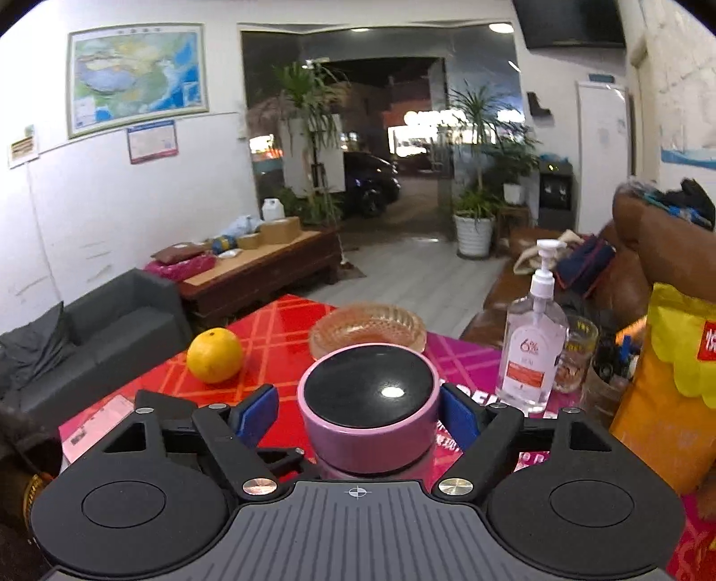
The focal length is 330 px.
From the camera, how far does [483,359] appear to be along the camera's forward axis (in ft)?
1.690

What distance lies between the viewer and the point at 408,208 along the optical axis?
367.1 centimetres

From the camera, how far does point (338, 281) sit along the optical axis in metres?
2.815

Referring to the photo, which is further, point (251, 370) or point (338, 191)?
point (338, 191)

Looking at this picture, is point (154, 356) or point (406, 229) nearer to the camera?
point (154, 356)

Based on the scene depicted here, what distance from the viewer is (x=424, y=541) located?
1.72 inches

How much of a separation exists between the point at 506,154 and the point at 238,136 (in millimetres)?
2392

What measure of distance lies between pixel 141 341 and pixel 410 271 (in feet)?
7.058

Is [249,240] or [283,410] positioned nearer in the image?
[283,410]

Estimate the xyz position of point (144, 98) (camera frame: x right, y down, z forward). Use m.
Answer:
(-1.554, -1.506, 1.661)

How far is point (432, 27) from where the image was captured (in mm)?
2454

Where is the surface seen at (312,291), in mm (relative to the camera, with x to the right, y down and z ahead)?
(-392, -140, 2677)

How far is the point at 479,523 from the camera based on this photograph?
0.046 metres

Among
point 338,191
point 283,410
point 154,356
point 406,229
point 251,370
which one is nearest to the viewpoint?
point 283,410

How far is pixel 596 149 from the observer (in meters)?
2.041

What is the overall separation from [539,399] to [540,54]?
328.5cm

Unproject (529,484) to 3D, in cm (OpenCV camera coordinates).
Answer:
(3.4, 3.5, 5.4)

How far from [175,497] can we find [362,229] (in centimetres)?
391.2

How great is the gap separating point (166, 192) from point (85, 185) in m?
0.658

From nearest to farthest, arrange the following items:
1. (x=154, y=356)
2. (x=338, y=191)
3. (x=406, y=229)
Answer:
(x=154, y=356)
(x=338, y=191)
(x=406, y=229)

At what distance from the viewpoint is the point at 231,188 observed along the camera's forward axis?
99.33 inches

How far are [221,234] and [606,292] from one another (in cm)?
260.9

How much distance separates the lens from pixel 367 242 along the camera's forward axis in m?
3.736
